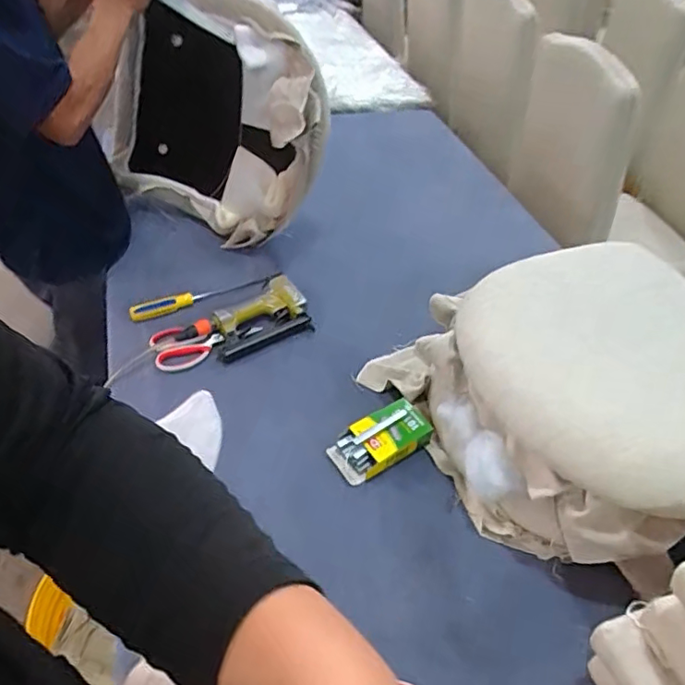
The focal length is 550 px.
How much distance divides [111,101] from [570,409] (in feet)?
3.696

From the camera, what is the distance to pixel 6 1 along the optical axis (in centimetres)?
75.6

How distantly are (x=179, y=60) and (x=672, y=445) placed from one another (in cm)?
108.6

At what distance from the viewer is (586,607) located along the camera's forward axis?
27.49 inches

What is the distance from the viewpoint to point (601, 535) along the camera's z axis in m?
0.663

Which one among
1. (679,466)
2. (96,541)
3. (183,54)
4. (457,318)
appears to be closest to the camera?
(96,541)

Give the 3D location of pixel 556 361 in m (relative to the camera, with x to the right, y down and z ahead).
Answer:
(0.272, 0.024, 0.701)

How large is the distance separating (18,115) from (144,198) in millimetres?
406

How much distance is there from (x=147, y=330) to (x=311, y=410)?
0.339 meters

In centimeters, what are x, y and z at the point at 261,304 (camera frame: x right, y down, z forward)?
(-15.1, -7.2, 102.6)

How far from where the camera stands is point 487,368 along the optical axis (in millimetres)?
719

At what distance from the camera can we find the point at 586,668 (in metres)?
0.646

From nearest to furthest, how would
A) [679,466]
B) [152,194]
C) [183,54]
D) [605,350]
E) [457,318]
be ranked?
[679,466], [605,350], [457,318], [183,54], [152,194]

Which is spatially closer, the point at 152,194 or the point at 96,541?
the point at 96,541

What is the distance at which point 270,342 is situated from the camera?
0.992 meters

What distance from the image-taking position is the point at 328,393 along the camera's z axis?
3.073 feet

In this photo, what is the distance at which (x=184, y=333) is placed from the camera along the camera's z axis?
0.972 m

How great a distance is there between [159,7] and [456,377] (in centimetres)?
87.9

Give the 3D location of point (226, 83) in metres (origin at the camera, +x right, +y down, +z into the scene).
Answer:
(-0.228, -0.509, 1.073)

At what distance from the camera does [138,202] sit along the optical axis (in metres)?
1.232

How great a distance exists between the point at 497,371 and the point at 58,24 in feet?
3.282

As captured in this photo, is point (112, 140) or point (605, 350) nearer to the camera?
point (605, 350)
